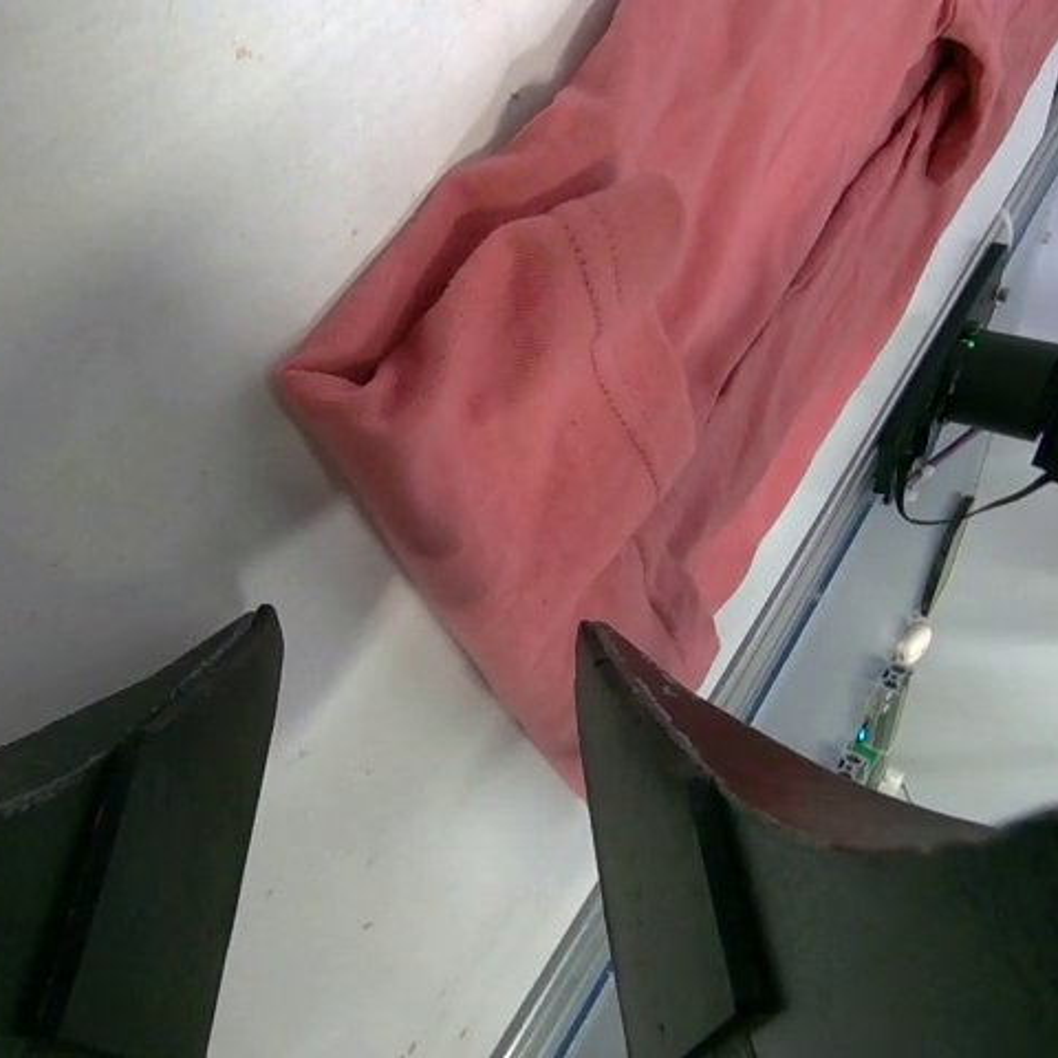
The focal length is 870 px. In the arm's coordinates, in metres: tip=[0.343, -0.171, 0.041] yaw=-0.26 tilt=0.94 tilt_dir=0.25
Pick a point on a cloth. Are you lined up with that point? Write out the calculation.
Cloth: at (583, 380)
Where the gripper would land if lowered vertically: (305, 577)
Offset right in the image ≈ 0.055 m
Offset up in the image ≈ 0.032 m
Image right, in the arm's axes = (cos(yaw), sin(yaw)) = (cos(-0.26), sin(-0.26)) = (0.966, -0.257)
Image up, in the arm's axes = (-sin(yaw), cos(yaw)) = (0.257, 0.966)
Move = offset right × image right + offset up × image up = 0.055 × (0.966, -0.257) + 0.032 × (0.257, 0.966) = (0.061, 0.017) m
New position = tip + move = (0.343, -0.171) + (0.061, 0.017) = (0.404, -0.154) m
Length of the move = √(0.061² + 0.017²) = 0.063 m
Lined up (within 0.02 m)? 0.063 ≥ 0.02, so no
